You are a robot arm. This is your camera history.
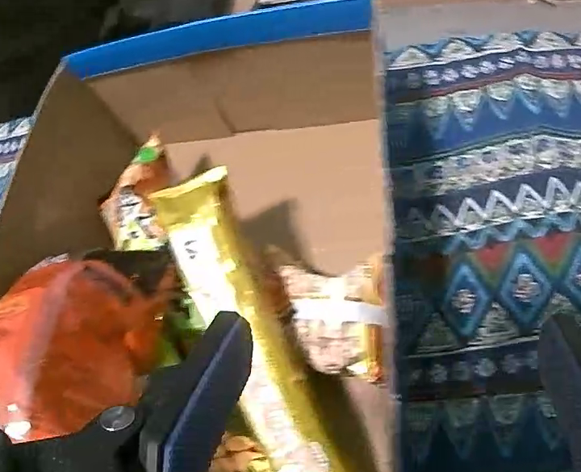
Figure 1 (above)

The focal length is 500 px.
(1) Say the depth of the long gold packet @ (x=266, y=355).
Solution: Seen from the camera, the long gold packet @ (x=266, y=355) lies at a depth of 22.8 centimeters.
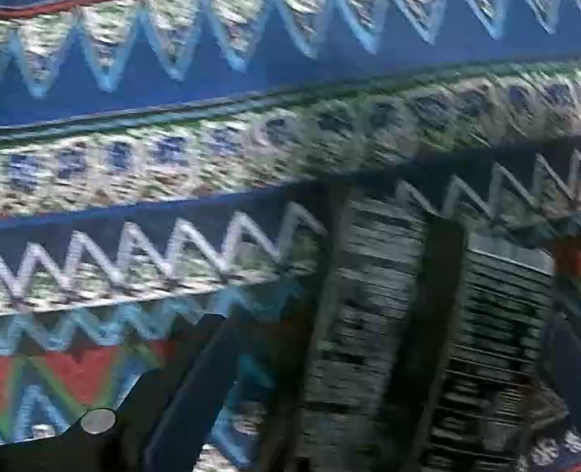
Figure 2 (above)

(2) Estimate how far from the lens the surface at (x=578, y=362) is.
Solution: Along the camera's viewing axis, the surface at (x=578, y=362) is 8.4 centimeters out.
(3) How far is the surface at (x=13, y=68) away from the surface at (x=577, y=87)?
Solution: The surface at (x=13, y=68) and the surface at (x=577, y=87) sit about 21.7 centimeters from each other.
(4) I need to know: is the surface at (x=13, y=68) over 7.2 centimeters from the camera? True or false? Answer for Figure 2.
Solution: True
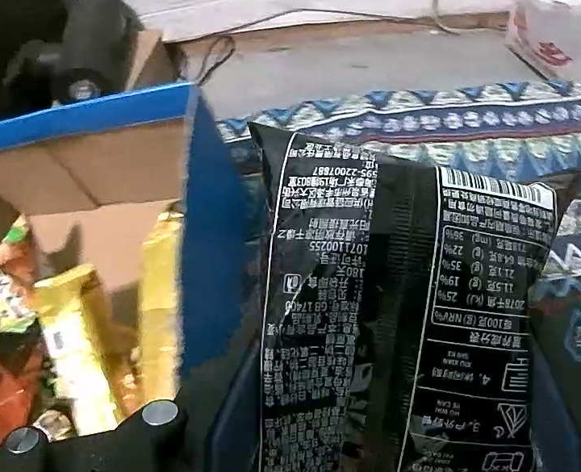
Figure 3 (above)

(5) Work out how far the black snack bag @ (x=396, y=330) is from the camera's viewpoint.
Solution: Along the camera's viewing axis, the black snack bag @ (x=396, y=330) is 9.8 centimeters out.
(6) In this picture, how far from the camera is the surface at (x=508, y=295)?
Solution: From the lens, the surface at (x=508, y=295) is about 9.8 centimeters away.
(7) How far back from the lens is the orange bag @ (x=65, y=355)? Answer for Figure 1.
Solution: The distance from the camera to the orange bag @ (x=65, y=355) is 18.7 centimeters.
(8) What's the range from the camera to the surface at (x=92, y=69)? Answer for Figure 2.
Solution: From the lens, the surface at (x=92, y=69) is about 16.1 centimeters away.
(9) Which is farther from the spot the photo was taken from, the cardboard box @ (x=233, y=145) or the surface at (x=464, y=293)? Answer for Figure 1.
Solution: Ranking the cardboard box @ (x=233, y=145) and the surface at (x=464, y=293) by depth, the farther comes out as the cardboard box @ (x=233, y=145).
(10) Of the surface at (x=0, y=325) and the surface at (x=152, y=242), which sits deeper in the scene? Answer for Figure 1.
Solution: Between the surface at (x=152, y=242) and the surface at (x=0, y=325), the one that lies farther from the camera is the surface at (x=152, y=242).
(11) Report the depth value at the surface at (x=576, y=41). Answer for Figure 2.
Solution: From the lens, the surface at (x=576, y=41) is about 16.3 centimeters away.
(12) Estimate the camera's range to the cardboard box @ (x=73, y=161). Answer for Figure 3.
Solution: Looking through the camera, the cardboard box @ (x=73, y=161) is about 32.4 centimeters away.
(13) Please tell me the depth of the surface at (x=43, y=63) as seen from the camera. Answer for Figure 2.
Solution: Measured from the camera, the surface at (x=43, y=63) is 15.8 centimeters away.
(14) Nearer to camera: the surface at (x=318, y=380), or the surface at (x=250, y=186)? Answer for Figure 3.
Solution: Between the surface at (x=250, y=186) and the surface at (x=318, y=380), the nearer to the camera turns out to be the surface at (x=318, y=380).
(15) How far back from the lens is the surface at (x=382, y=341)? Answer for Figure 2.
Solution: The estimated depth of the surface at (x=382, y=341) from the camera is 13.0 centimeters.
